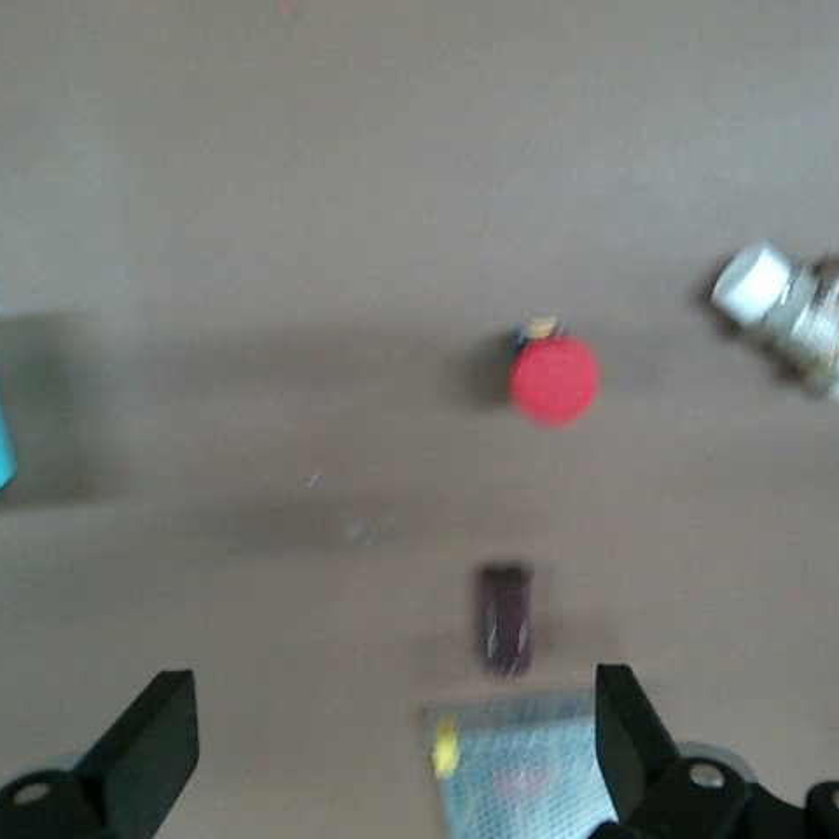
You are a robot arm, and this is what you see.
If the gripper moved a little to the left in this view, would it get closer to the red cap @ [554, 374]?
no
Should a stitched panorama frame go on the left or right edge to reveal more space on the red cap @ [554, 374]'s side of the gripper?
right
